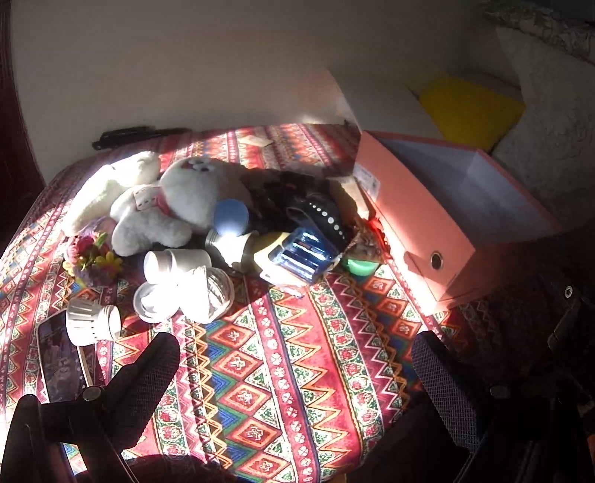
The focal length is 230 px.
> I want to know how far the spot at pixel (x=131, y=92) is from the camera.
51.8 centimetres
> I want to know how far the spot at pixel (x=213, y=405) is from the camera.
19.9 centimetres
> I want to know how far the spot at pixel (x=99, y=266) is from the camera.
24.9 centimetres
